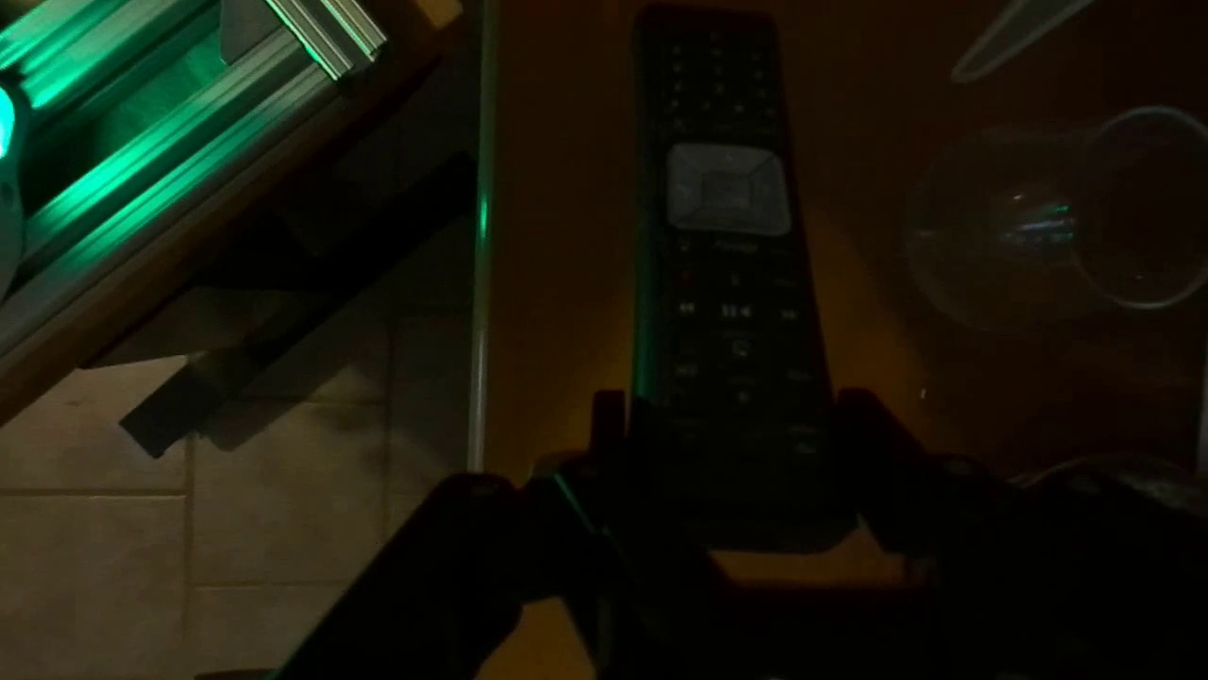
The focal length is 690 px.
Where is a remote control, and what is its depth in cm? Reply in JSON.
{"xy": [731, 381], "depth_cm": 15.5}
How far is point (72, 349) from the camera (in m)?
0.41
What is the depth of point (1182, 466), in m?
0.37
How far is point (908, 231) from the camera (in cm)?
34.1
